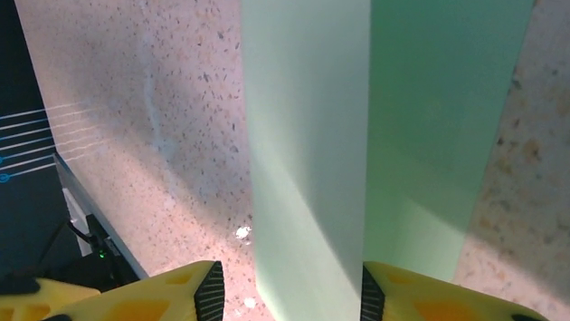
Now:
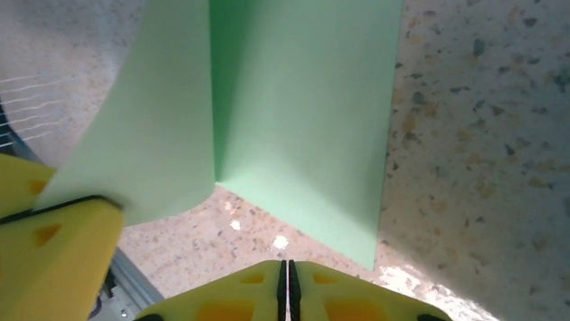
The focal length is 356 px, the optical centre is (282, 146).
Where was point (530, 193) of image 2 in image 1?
out of view
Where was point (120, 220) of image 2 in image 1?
moved
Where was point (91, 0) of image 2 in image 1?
[174, 127]
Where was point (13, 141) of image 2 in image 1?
[57, 163]
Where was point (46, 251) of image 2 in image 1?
out of view
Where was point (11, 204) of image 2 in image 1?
out of view
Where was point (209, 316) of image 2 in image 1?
on the gripper
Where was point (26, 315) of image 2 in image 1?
out of view
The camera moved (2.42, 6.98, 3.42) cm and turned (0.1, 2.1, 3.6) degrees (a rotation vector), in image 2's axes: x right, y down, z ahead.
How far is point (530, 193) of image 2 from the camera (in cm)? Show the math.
In image 1: out of view, so can't triangulate
Depth by eye ≈ 6.9 cm
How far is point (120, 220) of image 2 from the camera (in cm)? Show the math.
In image 1: it moved, so can't triangulate
Depth by eye ≈ 10.0 cm
